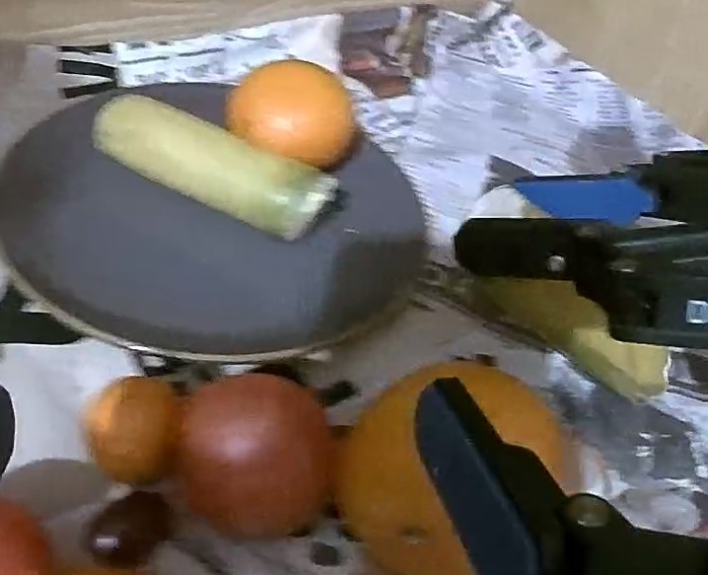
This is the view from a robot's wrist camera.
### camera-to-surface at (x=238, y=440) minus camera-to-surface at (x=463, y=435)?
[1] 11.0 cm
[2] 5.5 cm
2

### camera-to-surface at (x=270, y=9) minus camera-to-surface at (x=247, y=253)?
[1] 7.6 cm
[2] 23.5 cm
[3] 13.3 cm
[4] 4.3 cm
3

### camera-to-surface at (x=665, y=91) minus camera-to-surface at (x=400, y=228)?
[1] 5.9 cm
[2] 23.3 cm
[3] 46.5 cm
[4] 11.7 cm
4

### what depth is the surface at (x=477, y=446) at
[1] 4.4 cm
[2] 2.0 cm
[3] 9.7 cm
3

